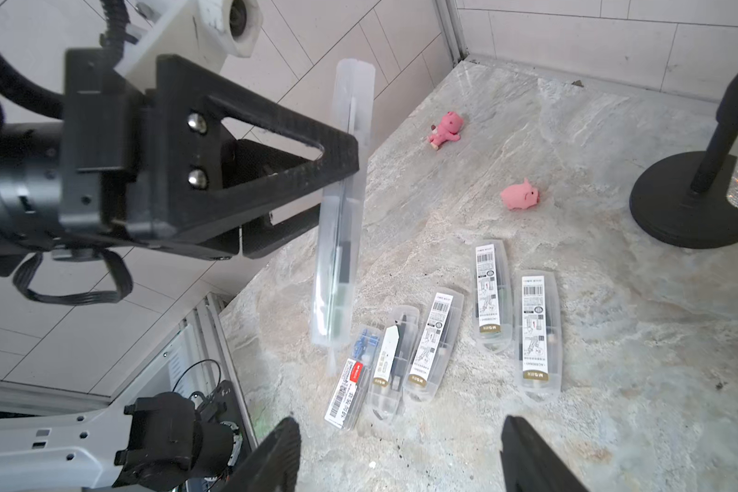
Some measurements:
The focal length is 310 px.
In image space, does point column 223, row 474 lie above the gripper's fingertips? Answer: No.
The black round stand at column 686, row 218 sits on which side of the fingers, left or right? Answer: Right.
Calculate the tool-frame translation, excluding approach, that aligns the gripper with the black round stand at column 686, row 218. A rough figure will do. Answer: Right by 0.30 m, down by 0.03 m.
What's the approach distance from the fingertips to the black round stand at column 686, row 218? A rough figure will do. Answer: 0.25 m.
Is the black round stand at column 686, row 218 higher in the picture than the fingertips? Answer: Yes.
